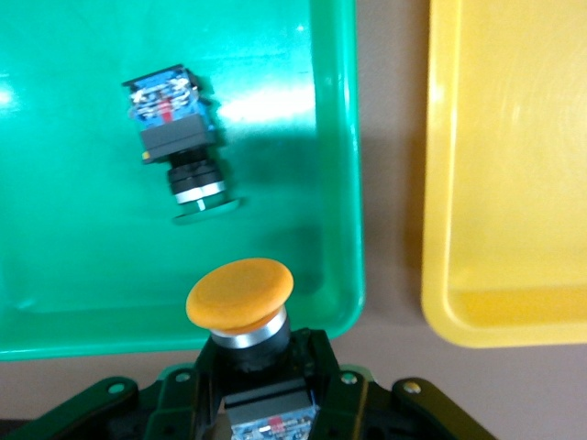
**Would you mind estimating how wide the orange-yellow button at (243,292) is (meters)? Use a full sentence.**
To fit around the orange-yellow button at (243,292), the fingers should spread 0.036 meters.

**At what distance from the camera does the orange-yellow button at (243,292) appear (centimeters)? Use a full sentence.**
Looking through the camera, the orange-yellow button at (243,292) is about 12.5 centimeters away.

